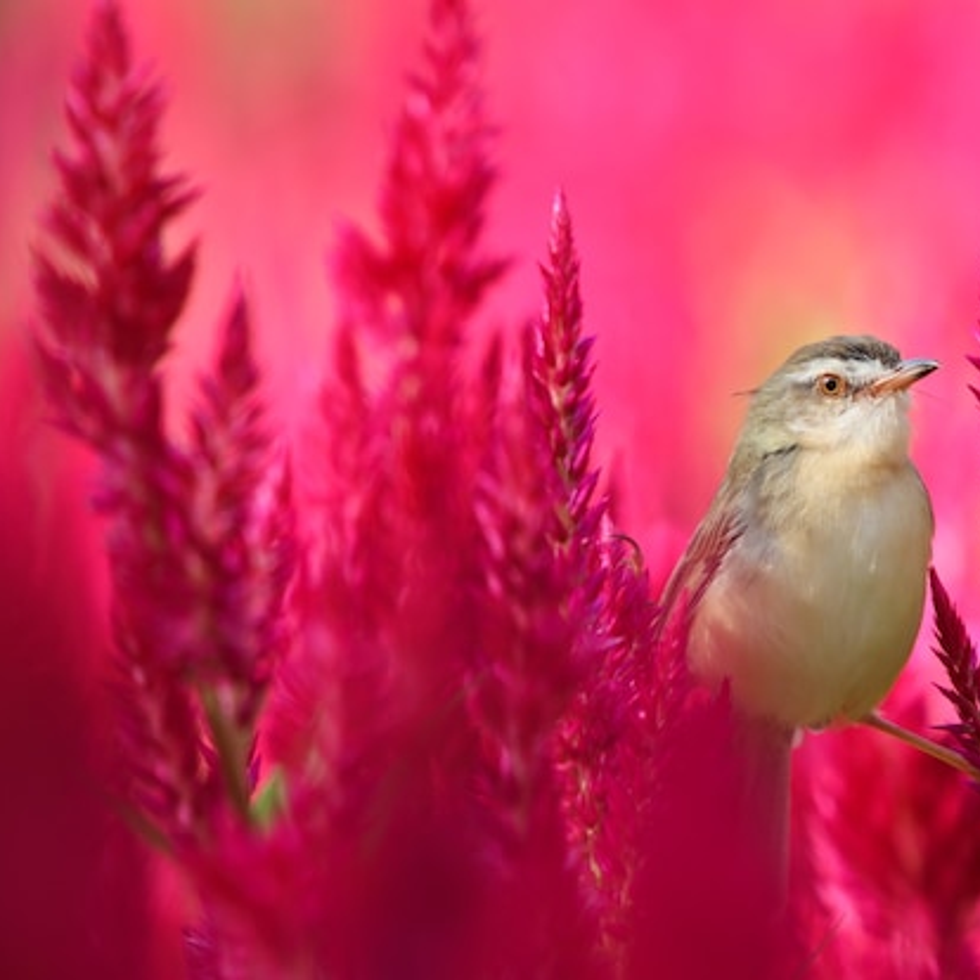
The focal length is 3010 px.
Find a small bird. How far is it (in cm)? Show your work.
Pixel: (808, 564)
Endpoints: (775, 905), (855, 337)
Span in the image = sqrt((855 - 775)^2 + (905 - 337)^2) = 574 px
True span: about 8.5 cm
Distance = focal length * true span / span in the image = 3010 * 8.5 / 574 = 44.6 cm
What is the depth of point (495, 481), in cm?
20.8
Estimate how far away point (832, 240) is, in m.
0.53
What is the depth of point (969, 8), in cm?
51.8
